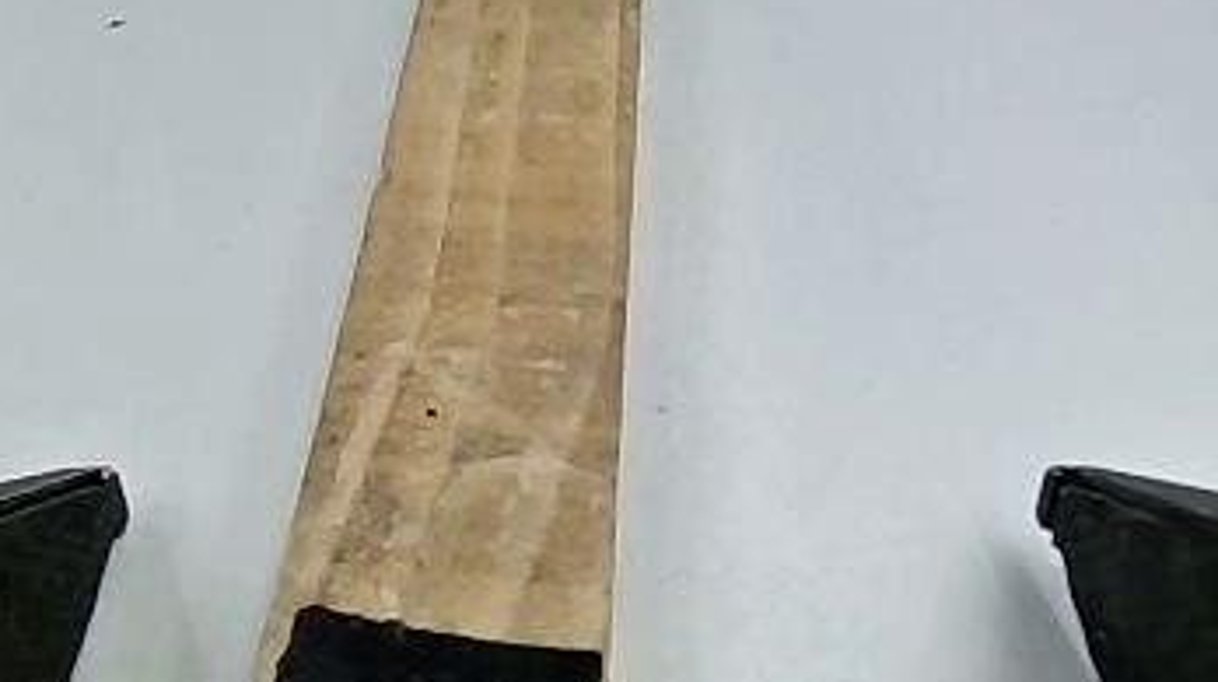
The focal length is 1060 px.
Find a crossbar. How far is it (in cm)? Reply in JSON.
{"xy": [481, 271], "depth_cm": 10.7}
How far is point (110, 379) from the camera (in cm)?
11.1
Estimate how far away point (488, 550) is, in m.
0.090
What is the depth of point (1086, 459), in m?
0.110
